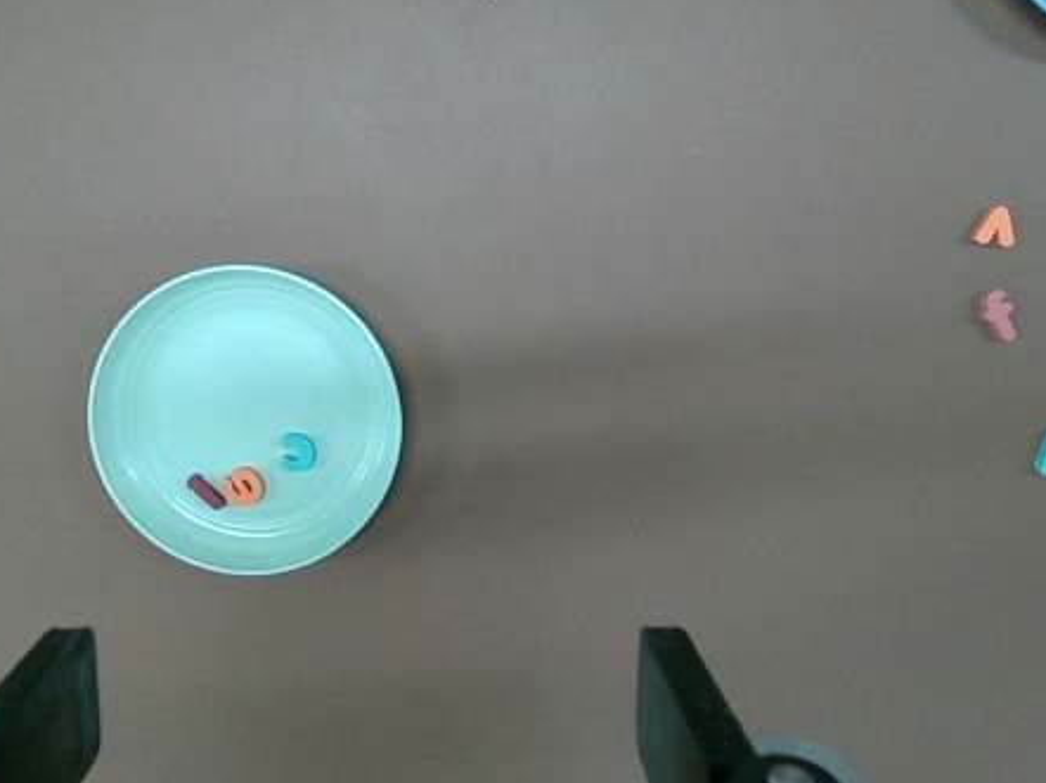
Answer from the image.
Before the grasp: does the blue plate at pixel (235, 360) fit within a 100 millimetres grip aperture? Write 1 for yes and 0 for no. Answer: 0
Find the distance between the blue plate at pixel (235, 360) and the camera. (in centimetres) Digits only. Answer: 58.6
